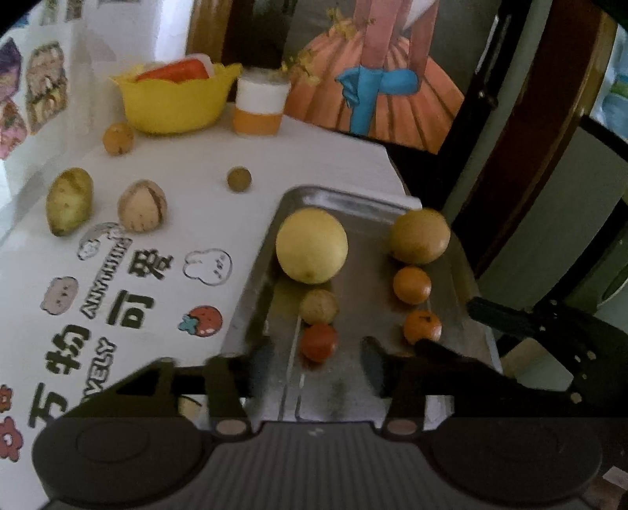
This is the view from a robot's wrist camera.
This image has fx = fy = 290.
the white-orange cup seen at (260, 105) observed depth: 37.7 centimetres
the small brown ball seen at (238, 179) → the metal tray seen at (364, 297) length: 18.4 centimetres
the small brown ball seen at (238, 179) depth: 29.8 centimetres
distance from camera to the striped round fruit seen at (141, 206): 20.9 centimetres
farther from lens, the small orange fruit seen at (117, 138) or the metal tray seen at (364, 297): the small orange fruit
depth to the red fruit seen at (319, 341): 18.3 centimetres
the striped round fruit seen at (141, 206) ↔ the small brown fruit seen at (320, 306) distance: 17.0 centimetres
